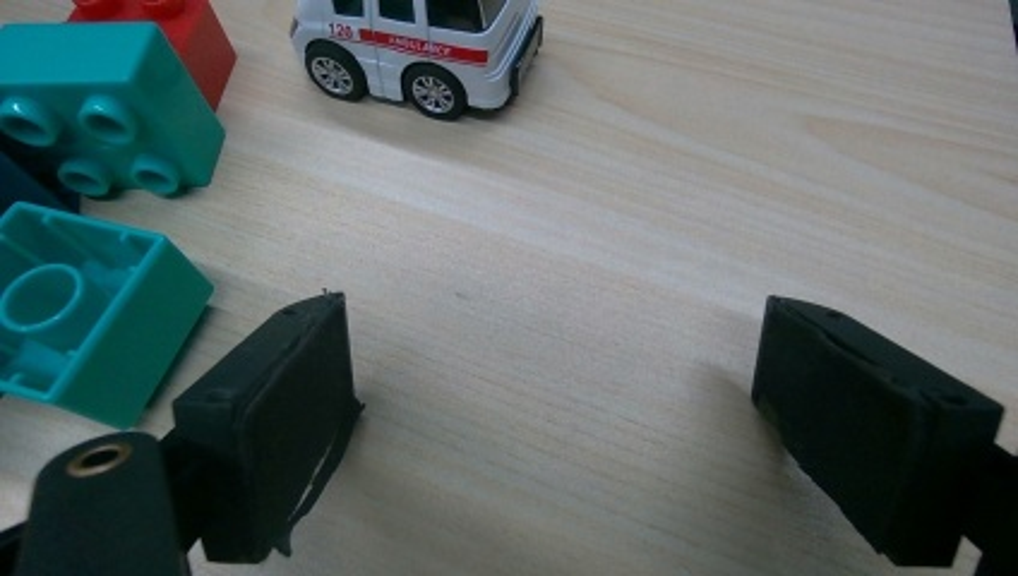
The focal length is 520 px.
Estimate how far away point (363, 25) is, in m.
0.12
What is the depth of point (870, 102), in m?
0.14
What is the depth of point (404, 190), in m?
0.13
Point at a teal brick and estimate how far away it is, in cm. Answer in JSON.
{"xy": [90, 308], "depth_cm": 9.0}
